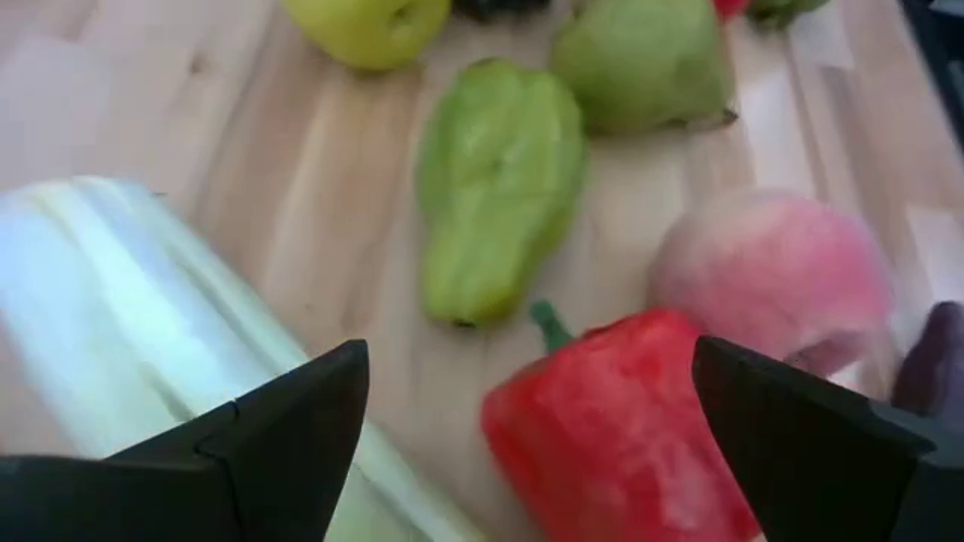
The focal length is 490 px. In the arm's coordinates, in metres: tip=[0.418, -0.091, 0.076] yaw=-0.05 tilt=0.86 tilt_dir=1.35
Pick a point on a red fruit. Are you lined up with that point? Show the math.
Red fruit: pixel (594, 422)
Spot straight below the gripper: (497, 400)
Error right in the image ≈ 0.020 m
Error up in the image ≈ -0.009 m
Image right, in the arm's axes = (cos(yaw), sin(yaw)) = (cos(-0.05), sin(-0.05)) = (0.999, -0.050)
Image up, in the arm's axes = (-sin(yaw), cos(yaw)) = (0.050, 0.999)
Move = error right × image right + error up × image up = 0.020 × (0.999, -0.050) + (-0.009) × (0.050, 0.999) = (0.020, -0.010) m
New position = tip + move = (0.418, -0.091) + (0.020, -0.010) = (0.438, -0.101) m
Distance to move = √(0.020² + (-0.010)²) = 0.022 m
Lined up (within 0.02 m)? 0.022 ≥ 0.02, so no
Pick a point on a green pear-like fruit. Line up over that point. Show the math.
Green pear-like fruit: pixel (500, 173)
Spot straight below the gripper: (497, 400)
Error right in the image ≈ 0.000 m
Error up in the image ≈ 0.077 m
Image right, in the arm's axes = (cos(yaw), sin(yaw)) = (cos(-0.05), sin(-0.05)) = (0.999, -0.050)
Image up, in the arm's axes = (-sin(yaw), cos(yaw)) = (0.050, 0.999)
Move = error right × image right + error up × image up = 0.000 × (0.999, -0.050) + 0.077 × (0.050, 0.999) = (0.004, 0.077) m
New position = tip + move = (0.418, -0.091) + (0.004, 0.077) = (0.422, -0.014) m
Distance to move = √(0.004² + 0.077²) = 0.077 m
Lined up before moving (within 0.02 m)? 0.077 ≥ 0.02, so no
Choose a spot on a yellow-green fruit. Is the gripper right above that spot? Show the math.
Yellow-green fruit: pixel (372, 32)
Spot straight below the gripper: (497, 400)
Error right in the image ≈ -0.053 m
Error up in the image ≈ 0.152 m
Image right, in the arm's axes = (cos(yaw), sin(yaw)) = (cos(-0.05), sin(-0.05)) = (0.999, -0.050)
Image up, in the arm's axes = (-sin(yaw), cos(yaw)) = (0.050, 0.999)
Move = error right × image right + error up × image up = -0.053 × (0.999, -0.050) + 0.152 × (0.050, 0.999) = (-0.045, 0.154) m
New position = tip + move = (0.418, -0.091) + (-0.045, 0.154) = (0.373, 0.063) m
Distance to move = √((-0.045)² + 0.154²) = 0.160 m
Lined up (within 0.02 m)? 0.160 ≥ 0.02, so no
